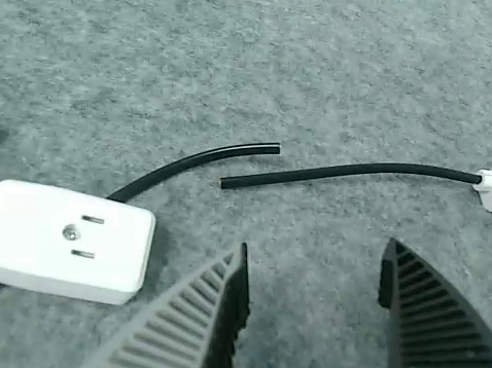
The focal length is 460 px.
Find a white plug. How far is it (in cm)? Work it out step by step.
Position in the image: (44, 238)
Edges: (47, 292), (67, 190)
Span in the image = √((67 − 47)² + (292 − 190)²) = 104 px
Actual span ≈ 3.1 cm
Distance from the camera = focal length × actual span / span in the image = 460 × 3.1 / 104 = 13.7 cm
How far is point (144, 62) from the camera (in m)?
0.192
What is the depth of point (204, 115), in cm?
18.7
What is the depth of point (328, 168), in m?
0.188
